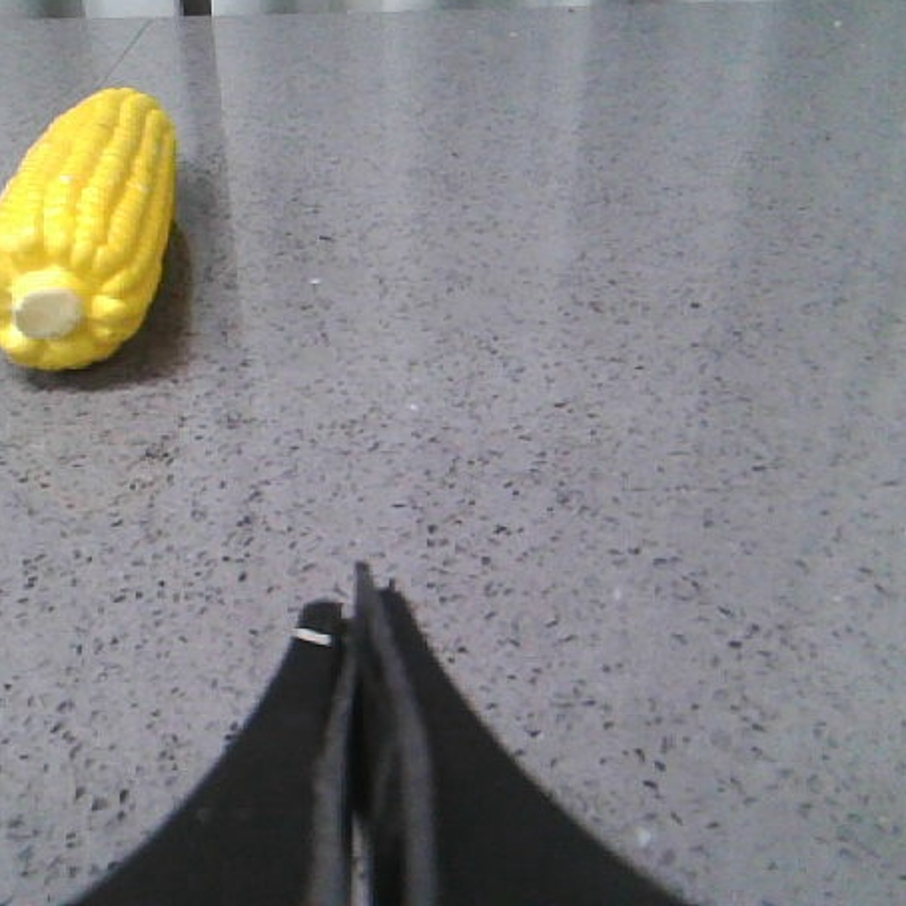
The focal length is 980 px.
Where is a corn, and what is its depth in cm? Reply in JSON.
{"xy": [64, 252], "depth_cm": 24.7}
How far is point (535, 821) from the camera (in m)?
0.070
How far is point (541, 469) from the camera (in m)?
0.232
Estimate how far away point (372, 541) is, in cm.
21.2
